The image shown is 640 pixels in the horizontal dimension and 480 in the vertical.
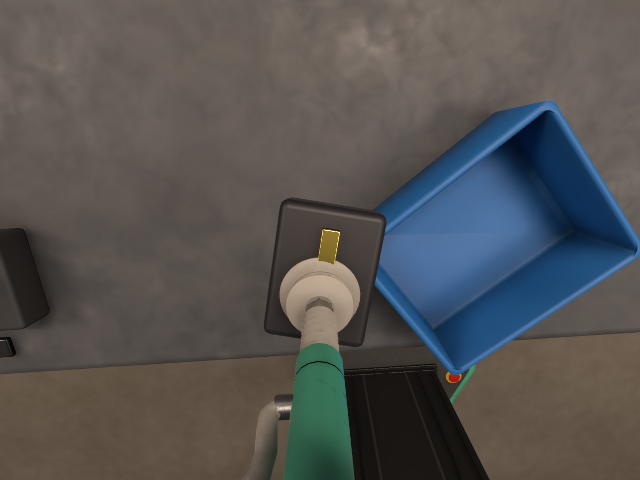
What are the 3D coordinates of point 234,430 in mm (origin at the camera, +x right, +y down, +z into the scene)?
(-355, 791, 1402)

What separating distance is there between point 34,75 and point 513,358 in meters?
1.55

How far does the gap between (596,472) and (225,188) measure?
197.4cm

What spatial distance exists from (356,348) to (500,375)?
116.1 cm

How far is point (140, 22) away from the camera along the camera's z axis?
13.84 inches

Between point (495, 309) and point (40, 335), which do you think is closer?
point (495, 309)

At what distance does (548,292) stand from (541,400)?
1.33 m

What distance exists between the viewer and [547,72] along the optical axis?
0.36m

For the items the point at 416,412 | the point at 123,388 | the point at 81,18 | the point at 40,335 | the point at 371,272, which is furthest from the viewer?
the point at 123,388

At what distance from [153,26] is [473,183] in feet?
1.26

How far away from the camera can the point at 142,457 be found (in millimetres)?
1442

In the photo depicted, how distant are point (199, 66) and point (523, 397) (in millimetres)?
1592

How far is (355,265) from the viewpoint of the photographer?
187mm

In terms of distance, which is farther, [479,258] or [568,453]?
[568,453]

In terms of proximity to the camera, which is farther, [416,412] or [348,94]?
[416,412]

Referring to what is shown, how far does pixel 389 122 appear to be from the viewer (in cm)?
37.5

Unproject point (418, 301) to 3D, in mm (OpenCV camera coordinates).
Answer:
(124, 77, 425)

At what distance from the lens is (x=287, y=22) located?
1.150ft

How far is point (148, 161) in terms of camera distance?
0.39m

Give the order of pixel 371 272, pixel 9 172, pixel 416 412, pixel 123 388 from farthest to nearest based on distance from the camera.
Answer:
pixel 123 388 → pixel 416 412 → pixel 9 172 → pixel 371 272

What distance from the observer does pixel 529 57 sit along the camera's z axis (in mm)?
358

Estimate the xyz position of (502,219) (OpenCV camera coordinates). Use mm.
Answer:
(214, -24, 397)

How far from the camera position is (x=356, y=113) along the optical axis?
373 mm
